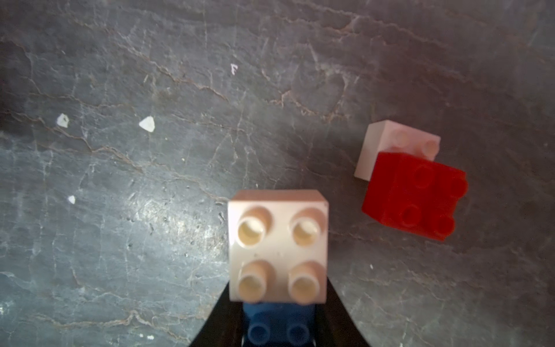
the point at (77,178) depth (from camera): 11.7 cm
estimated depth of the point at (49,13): 10.8 cm
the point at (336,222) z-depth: 12.7 cm
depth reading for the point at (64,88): 11.2 cm
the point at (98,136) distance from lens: 11.5 cm
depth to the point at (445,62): 12.0 cm
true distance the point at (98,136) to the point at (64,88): 3.1 cm
